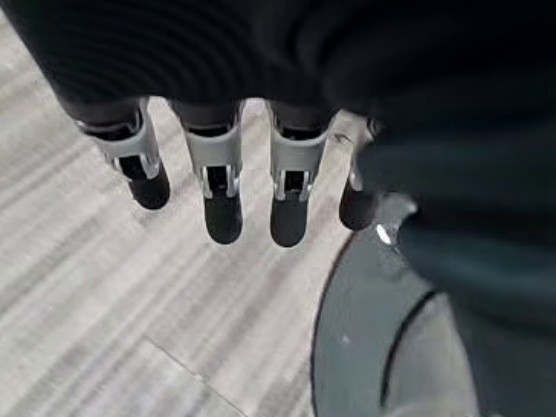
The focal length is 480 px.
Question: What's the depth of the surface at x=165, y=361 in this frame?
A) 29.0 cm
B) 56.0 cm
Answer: B) 56.0 cm

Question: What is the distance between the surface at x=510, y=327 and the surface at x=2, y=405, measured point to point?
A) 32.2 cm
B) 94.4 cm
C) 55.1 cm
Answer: C) 55.1 cm

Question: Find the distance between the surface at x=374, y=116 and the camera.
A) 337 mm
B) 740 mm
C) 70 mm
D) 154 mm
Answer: C) 70 mm

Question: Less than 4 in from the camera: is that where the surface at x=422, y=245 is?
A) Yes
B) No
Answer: A) Yes

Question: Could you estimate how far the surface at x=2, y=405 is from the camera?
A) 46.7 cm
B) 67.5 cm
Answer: A) 46.7 cm

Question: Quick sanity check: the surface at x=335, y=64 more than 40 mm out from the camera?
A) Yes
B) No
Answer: A) Yes

